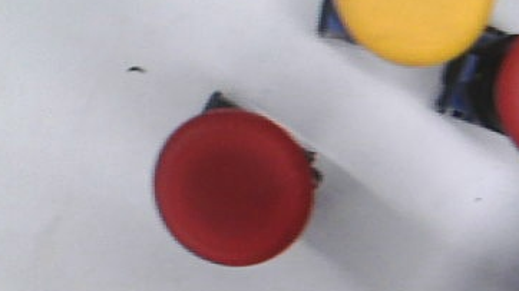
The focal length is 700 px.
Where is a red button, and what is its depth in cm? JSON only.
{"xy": [232, 177], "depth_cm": 16.7}
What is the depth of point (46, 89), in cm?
22.9
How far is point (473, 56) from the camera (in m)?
0.207
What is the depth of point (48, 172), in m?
0.236
